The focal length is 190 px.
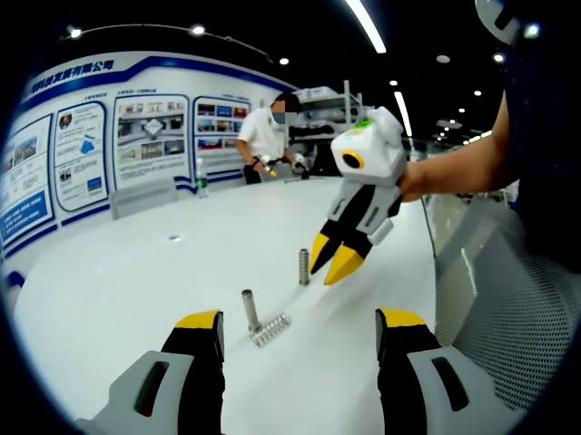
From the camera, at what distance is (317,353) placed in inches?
6.55

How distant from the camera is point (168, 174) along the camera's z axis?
1839 millimetres

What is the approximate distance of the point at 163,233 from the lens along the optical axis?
49.4 cm

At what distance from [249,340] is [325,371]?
9.1cm

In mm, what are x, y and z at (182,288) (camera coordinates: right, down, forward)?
(-184, 109, 263)

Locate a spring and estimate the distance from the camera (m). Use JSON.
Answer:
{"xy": [304, 266], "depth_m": 0.273}

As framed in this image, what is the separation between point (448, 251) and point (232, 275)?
0.41 metres

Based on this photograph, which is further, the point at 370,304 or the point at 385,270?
the point at 385,270

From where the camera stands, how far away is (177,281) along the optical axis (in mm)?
279

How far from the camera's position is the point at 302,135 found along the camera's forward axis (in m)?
2.35

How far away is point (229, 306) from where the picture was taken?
0.24m

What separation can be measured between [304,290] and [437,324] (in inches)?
8.23

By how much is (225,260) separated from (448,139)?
5.77 m

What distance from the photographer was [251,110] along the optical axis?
2553 mm

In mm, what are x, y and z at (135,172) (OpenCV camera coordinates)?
(-1707, -530, 1481)

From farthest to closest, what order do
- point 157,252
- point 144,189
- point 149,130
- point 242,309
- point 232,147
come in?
point 232,147 > point 149,130 > point 144,189 > point 157,252 > point 242,309

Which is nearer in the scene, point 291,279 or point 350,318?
point 350,318

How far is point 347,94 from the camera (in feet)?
6.28
